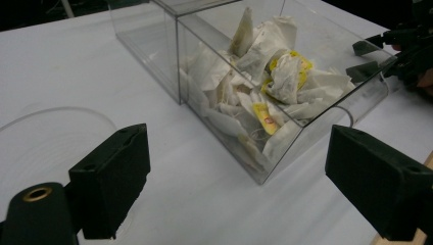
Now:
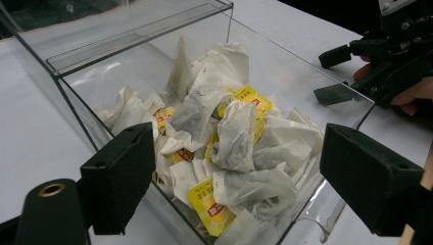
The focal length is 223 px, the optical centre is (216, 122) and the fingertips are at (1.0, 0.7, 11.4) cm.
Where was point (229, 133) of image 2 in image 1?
[281, 74]
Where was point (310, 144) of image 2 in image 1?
[343, 88]
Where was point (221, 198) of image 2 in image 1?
[273, 113]
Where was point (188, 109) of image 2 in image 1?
[251, 57]
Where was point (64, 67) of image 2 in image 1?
[181, 11]
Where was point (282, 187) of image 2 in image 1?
[320, 107]
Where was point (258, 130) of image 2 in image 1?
[301, 80]
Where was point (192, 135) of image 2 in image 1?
[252, 76]
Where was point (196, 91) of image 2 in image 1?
[257, 46]
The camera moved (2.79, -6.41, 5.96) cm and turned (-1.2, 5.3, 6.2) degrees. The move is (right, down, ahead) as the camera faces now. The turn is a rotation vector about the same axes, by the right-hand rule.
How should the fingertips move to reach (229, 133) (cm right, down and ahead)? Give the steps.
Same point in image 1: (281, 74)
Lens distortion: small
Corrected for the turn = (281, 74) rotated by (1.2, -5.3, -6.2) degrees = (254, 65)
Parallax in y = 65 - 133 = -68 px
Pixels from centre = 65 - 122 = -57 px
Depth = (focal length * move down - pixels from centre * move ahead) / parallax = (223 * (-6.41) - (-57) * 5.96) / (-68) = (-1429.43 - (-339.72)) / (-68) = -1089.71 / (-68) = 16.0 cm
Right of the camera = (x - centre x) * depth / focal length = (229 - 216) * 16.0 / 223 = 0.9 cm
Down from the camera = (y - centre y) * depth / focal length = (133 - 122) * 16.0 / 223 = 0.8 cm
From the fingertips = (right, down, depth) - fingertips = (0.9, 0.8, 16.0) - (1.0, 0.7, 11.4) = (-0.1, 0.1, 4.6) cm
Between the fingers? no
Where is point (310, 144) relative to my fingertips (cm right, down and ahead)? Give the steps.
Same point in image 1: (343, 88)
Lens distortion: small
Corrected for the turn = (343, 88) rotated by (1.2, -5.3, -6.2) degrees = (313, 73)
Parallax in y = 73 - 144 = -71 px
Pixels from centre = 73 - 122 = -49 px
Depth = (focal length * move down - pixels from centre * move ahead) / parallax = (223 * (-6.41) - (-49) * 5.96) / (-71) = (-1429.43 - (-292.04)) / (-71) = -1137.39 / (-71) = 16.0 cm
Right of the camera = (x - centre x) * depth / focal length = (310 - 216) * 16.0 / 223 = 6.7 cm
Down from the camera = (y - centre y) * depth / focal length = (144 - 122) * 16.0 / 223 = 1.6 cm
From the fingertips = (right, down, depth) - fingertips = (6.7, 1.6, 16.0) - (1.0, 0.7, 11.4) = (5.7, 0.9, 4.6) cm
Between the fingers? no
